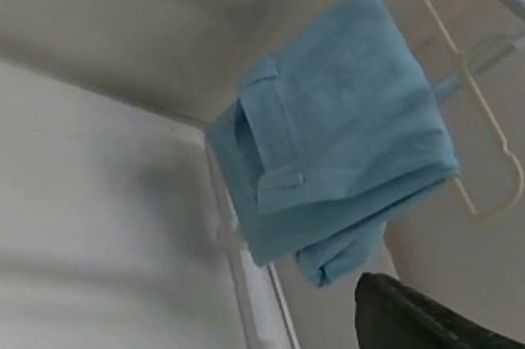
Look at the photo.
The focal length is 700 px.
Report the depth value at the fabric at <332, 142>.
78.0 centimetres
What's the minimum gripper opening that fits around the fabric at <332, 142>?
27.8 centimetres
